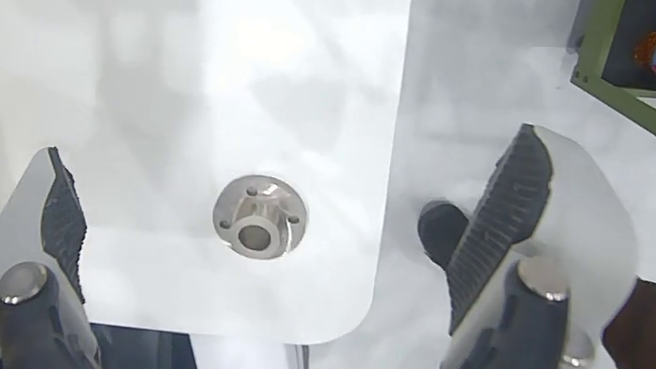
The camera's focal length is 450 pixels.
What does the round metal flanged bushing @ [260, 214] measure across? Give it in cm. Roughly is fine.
5
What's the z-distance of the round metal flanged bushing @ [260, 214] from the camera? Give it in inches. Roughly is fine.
10
